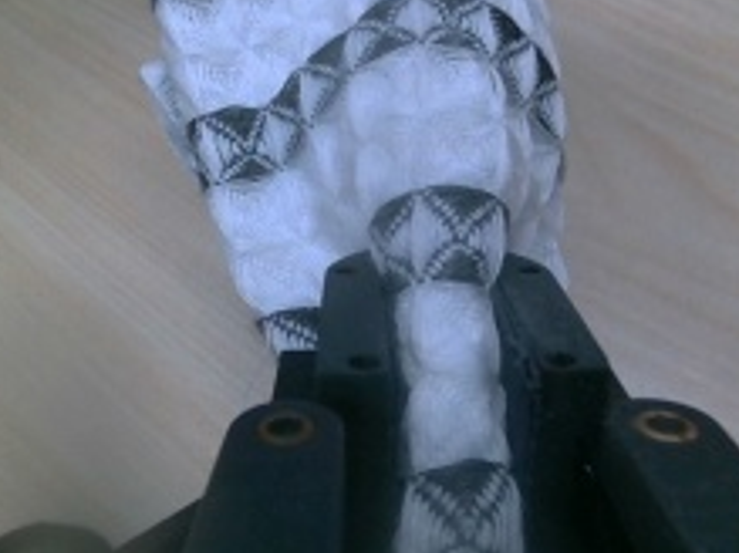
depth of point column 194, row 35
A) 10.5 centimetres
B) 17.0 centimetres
A
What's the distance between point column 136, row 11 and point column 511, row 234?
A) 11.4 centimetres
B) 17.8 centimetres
B
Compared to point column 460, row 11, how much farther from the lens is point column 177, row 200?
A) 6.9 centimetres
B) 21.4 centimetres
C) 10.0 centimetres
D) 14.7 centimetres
C
